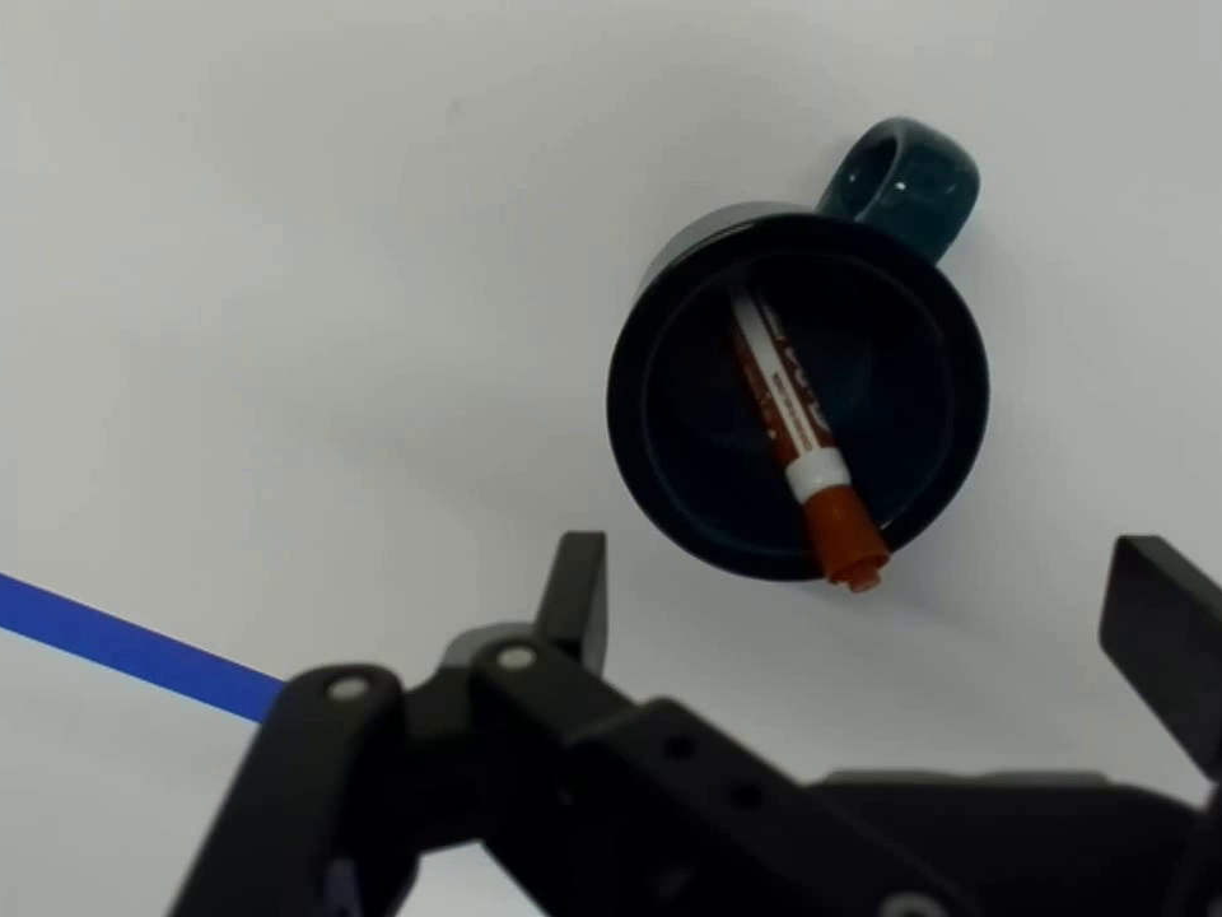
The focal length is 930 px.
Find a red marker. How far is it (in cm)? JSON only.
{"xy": [794, 406], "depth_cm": 26.9}
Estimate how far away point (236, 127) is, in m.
0.305
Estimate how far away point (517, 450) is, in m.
0.347
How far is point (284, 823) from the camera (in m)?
0.087
